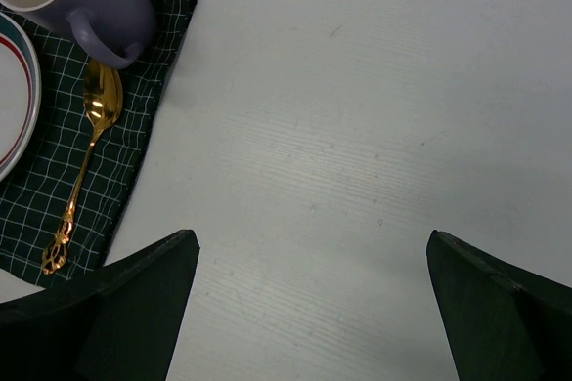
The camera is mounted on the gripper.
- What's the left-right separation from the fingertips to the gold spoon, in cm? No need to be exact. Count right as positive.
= -18
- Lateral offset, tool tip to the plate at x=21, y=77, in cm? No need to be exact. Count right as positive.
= -28
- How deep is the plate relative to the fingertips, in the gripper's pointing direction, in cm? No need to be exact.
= 24
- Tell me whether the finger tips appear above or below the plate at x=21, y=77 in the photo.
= below
